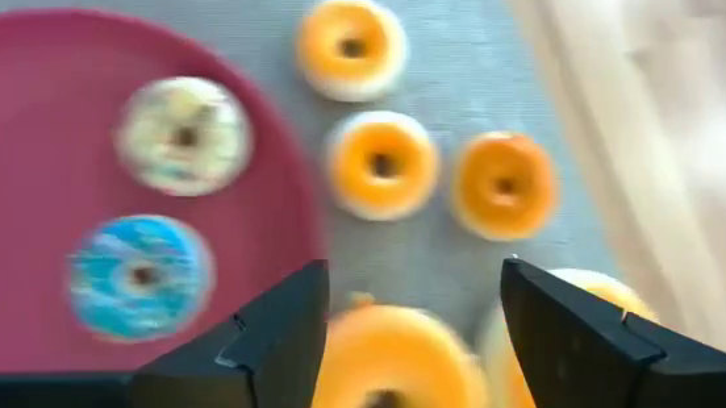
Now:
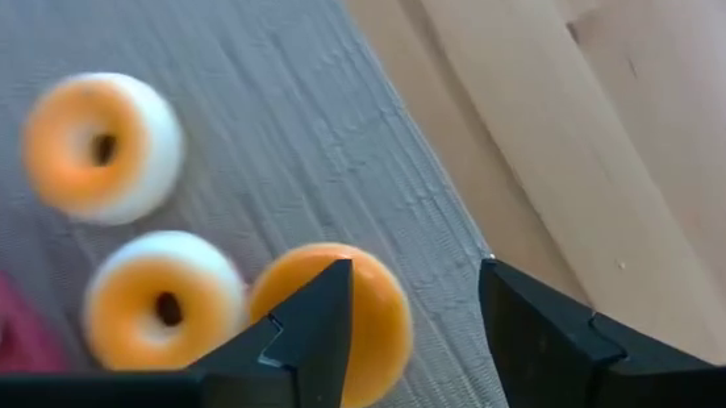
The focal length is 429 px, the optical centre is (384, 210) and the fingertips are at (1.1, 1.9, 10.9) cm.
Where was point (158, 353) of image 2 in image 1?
[375, 195]
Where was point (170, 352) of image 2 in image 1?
[384, 195]
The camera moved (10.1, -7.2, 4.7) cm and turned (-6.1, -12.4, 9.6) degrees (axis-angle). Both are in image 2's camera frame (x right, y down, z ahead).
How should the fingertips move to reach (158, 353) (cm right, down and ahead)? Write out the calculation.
Match in image 1: (375, 195)
Lens distortion: small
Without the rotation = (375, 195) rotated by (6.1, 12.4, -9.6) degrees = (463, 142)
Disparity in x = 463 - 158 = 305 px
Pixels from centre = 463 - 384 = 79 px
Depth = (focal length · move right - pixels from centre · move ahead) / disparity = (429 · 10.1 - 79 · 4.7) / 305 = (4332.9 - 371.3) / 305 = 3961.6 / 305 = 13.0 cm
Right of the camera = (x - centre x) · depth / focal length = (158 - 384) · 13.0 / 429 = -6.8 cm
Down from the camera = (y - centre y) · depth / focal length = (353 - 210) · 13.0 / 429 = 4.3 cm
Offset = (right, down, depth) - fingertips = (-6.8, 4.3, 13.0) - (1.1, 1.9, 10.9) = (-7.9, 2.4, 2.1) cm
Would closing now pinch that exact spot? no
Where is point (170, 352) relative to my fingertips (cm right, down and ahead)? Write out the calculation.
Match in image 1: (384, 195)
Lens distortion: small
Without the rotation = (384, 195) rotated by (6.1, 12.4, -9.6) degrees = (472, 140)
Disparity in x = 472 - 170 = 302 px
Pixels from centre = 472 - 384 = 88 px
Depth = (focal length · move right - pixels from centre · move ahead) / disparity = (429 · 10.1 - 88 · 4.7) / 302 = (4332.9 - 413.6) / 302 = 3919.3 / 302 = 13.0 cm
Right of the camera = (x - centre x) · depth / focal length = (170 - 384) · 13.0 / 429 = -6.5 cm
Down from the camera = (y - centre y) · depth / focal length = (352 - 210) · 13.0 / 429 = 4.3 cm
Offset = (right, down, depth) - fingertips = (-6.5, 4.3, 13.0) - (1.1, 1.9, 10.9) = (-7.6, 2.4, 2.1) cm
Would closing now pinch that exact spot? no
